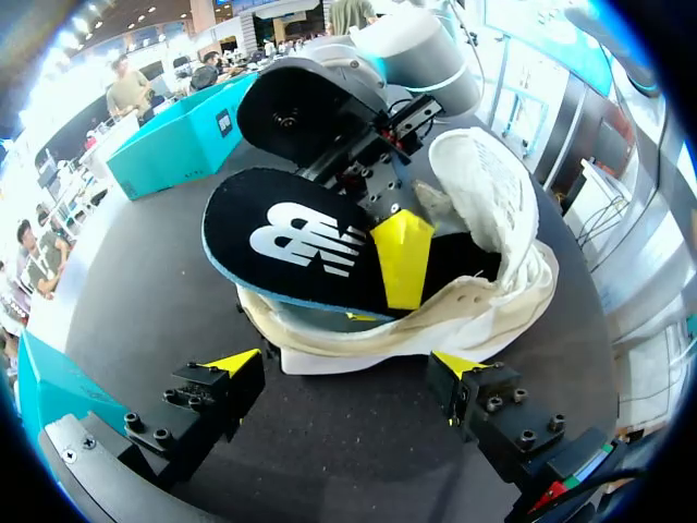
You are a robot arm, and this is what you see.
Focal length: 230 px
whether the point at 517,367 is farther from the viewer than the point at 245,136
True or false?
True.
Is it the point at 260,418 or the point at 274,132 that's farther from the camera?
The point at 260,418.
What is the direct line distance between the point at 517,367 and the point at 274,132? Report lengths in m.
0.282 metres.
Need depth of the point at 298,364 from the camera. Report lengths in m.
0.166 metres.
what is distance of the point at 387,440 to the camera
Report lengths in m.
0.145 metres.
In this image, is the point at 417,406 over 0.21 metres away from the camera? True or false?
False.
